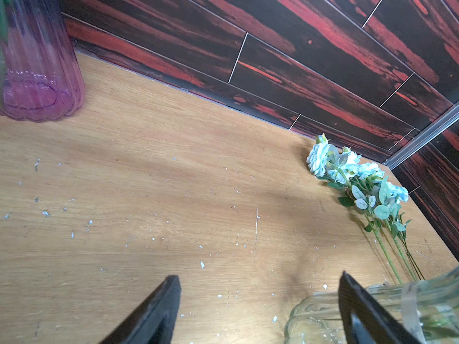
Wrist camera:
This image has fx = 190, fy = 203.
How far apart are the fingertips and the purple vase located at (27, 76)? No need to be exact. Straight-line range from the fingertips to the purple vase located at (27, 76): 0.32 m.
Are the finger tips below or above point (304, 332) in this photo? In the photo, the finger tips are above point (304, 332).
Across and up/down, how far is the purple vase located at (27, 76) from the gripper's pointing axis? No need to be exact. The alignment correction needed for the purple vase located at (27, 76) in gripper coordinates is 0.25 m to the left and 0.08 m up.
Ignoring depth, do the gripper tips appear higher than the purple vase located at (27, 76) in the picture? No.
